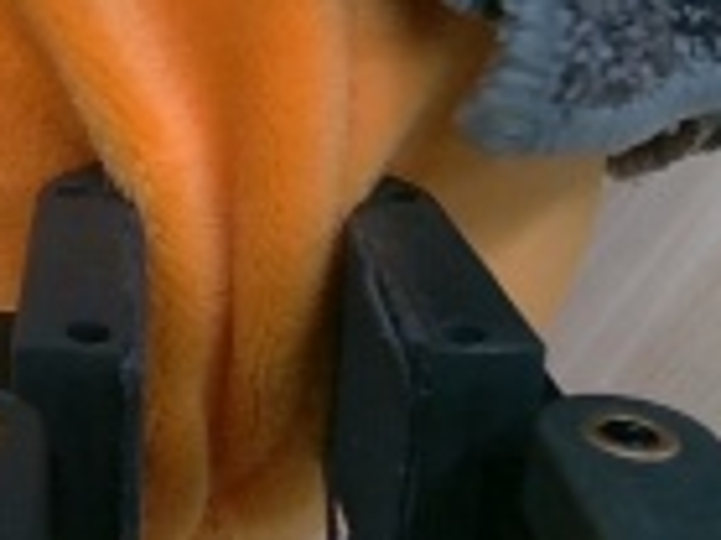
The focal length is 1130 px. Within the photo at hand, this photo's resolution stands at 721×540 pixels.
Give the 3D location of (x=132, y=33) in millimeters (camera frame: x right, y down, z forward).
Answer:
(-19, -19, 91)

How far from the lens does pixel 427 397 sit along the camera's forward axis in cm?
7.9

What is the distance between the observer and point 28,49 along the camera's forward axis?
0.094 meters

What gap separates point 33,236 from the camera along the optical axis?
8.7 centimetres

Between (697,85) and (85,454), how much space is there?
7.6 centimetres

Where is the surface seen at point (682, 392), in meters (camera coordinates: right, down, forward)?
(0.054, 0.021, 0.213)

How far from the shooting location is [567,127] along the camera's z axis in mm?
113

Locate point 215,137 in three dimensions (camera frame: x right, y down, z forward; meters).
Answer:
(-0.012, -0.011, 0.094)

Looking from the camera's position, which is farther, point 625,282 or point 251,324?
point 625,282

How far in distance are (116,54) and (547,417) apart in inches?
1.72

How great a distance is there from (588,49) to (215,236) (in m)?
0.041

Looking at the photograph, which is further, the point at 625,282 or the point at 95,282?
the point at 625,282

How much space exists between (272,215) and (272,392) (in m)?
0.016

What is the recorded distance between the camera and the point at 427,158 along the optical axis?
0.115 metres

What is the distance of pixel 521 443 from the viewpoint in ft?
0.268

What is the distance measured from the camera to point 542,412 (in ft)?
0.257

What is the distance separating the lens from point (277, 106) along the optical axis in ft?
0.306

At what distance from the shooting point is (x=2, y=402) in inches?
2.81

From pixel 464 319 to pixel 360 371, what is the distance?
0.012 metres
